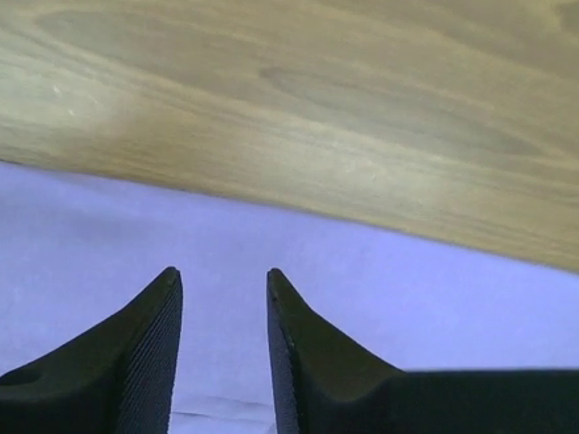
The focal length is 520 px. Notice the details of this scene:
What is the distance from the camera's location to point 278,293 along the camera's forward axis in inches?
4.76

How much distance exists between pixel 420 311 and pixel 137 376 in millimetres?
207

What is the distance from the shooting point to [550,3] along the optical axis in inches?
10.51

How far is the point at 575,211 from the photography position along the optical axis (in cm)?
29.3

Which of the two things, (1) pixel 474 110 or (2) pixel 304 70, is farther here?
(1) pixel 474 110

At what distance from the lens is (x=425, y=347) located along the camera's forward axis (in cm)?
27.4

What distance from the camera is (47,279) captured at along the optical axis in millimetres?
215

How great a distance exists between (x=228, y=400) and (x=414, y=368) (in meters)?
0.10

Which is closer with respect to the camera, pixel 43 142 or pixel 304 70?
pixel 43 142

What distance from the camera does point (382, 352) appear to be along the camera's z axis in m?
0.27

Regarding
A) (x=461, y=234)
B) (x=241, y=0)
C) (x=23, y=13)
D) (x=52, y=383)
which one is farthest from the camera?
(x=461, y=234)

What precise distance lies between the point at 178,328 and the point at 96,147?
0.11 metres

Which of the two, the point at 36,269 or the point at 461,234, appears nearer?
the point at 36,269

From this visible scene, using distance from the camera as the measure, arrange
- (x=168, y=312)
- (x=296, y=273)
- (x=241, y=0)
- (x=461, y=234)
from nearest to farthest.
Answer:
(x=168, y=312)
(x=241, y=0)
(x=296, y=273)
(x=461, y=234)

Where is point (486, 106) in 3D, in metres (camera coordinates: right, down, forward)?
(0.097, -0.055, 0.265)

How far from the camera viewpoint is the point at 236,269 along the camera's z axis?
239 millimetres

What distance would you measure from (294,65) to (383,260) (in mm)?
102

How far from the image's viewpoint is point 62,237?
215mm

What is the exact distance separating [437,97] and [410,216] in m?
0.06

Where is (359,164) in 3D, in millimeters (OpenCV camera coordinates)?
(33, -25, 250)

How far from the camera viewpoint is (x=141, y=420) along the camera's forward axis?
3.46 inches

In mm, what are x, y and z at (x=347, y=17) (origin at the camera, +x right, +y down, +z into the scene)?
(26, -90, 237)

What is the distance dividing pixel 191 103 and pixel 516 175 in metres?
0.17
